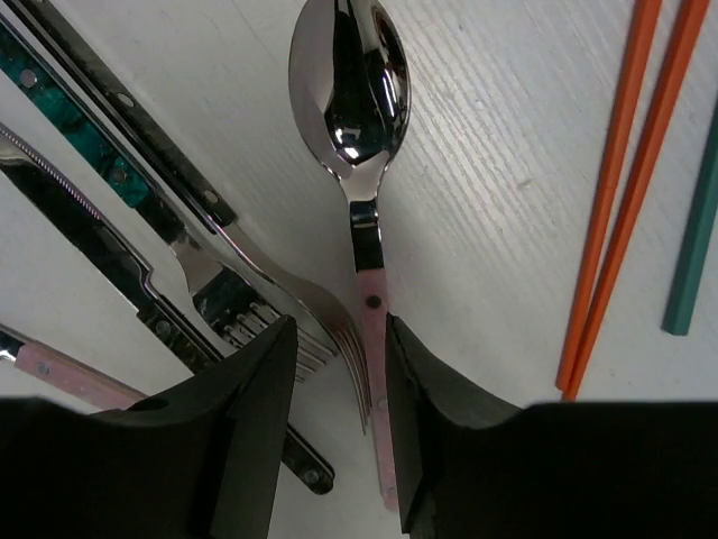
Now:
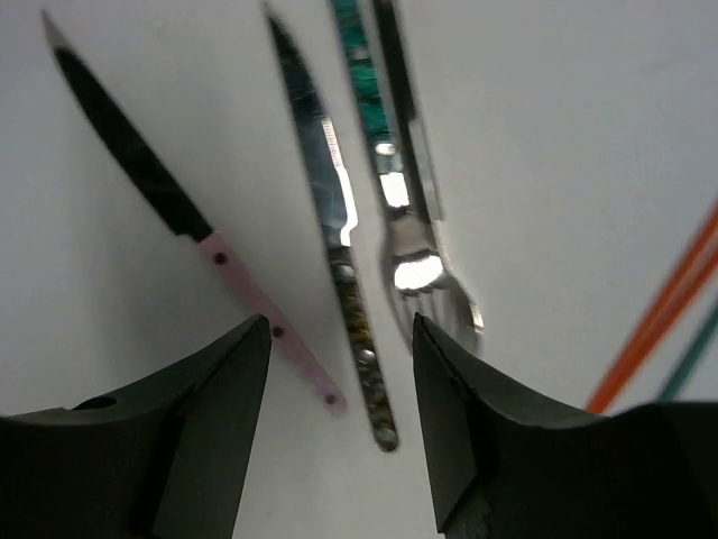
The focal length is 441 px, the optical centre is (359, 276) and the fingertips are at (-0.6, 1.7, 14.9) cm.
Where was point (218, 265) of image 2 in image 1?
[45, 374]
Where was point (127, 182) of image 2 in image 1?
out of view
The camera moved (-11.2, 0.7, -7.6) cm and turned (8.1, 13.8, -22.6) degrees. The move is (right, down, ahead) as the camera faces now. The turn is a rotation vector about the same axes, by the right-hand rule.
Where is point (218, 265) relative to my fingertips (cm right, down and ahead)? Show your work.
Match in image 1: (45, 374)
Lens distortion: small
With the camera's turn undone = (45, 374) rotated by (-8.1, -13.8, 22.6) degrees = (-196, 282)
Shift in x = -196 - 218 = -414 px
Pixels from centre = -196 - 359 = -555 px
Depth = (focal length * move right - pixels from centre * move ahead) / shift = (441 * (-11.2) - (-555) * (-7.6)) / (-414) = (-4939.2 - 4218) / (-414) = -9157.2 / (-414) = 22.1 cm
Right of the camera = (x - centre x) * depth / focal length = (218 - 359) * 22.1 / 441 = -7.1 cm
Down from the camera = (y - centre y) * depth / focal length = (265 - 276) * 22.1 / 441 = -0.6 cm
Offset = (right, down, depth) - fingertips = (-7.1, -0.6, 22.1) - (-0.6, 1.7, 14.9) = (-6.5, -2.3, 7.2) cm
If I closed now, would that point be between the fingertips? no
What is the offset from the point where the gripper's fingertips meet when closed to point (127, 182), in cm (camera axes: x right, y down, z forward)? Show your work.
Match in image 1: out of view, so can't triangulate
Depth by eye ≈ 21.1 cm
Right of the camera = (x - centre x) * depth / focal length = (127 - 359) * 21.1 / 441 = -11.1 cm
Down from the camera = (y - centre y) * depth / focal length = (182 - 276) * 21.1 / 441 = -4.5 cm
Offset = (right, down, depth) - fingertips = (-11.1, -4.5, 21.1) - (-0.6, 1.7, 14.9) = (-10.5, -6.2, 6.2) cm
If I closed now, would that point be between the fingertips? no
